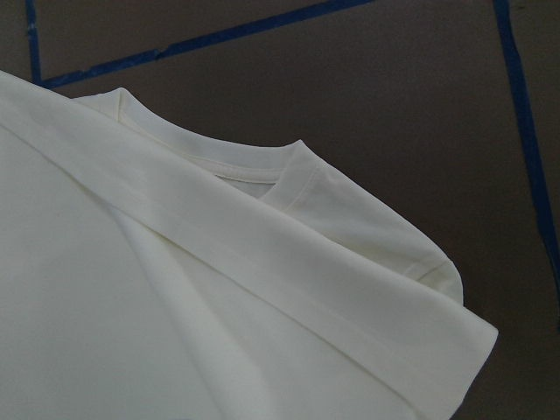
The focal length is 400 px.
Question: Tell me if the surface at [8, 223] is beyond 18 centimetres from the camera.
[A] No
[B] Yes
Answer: [B]

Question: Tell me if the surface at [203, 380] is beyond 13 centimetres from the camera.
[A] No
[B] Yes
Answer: [B]

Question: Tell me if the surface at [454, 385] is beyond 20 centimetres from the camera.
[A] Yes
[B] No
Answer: [A]

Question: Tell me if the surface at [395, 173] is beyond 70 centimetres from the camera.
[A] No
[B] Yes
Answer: [A]

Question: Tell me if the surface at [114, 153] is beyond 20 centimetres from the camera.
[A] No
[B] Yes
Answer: [B]

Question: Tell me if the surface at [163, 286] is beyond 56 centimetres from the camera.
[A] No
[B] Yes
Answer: [A]

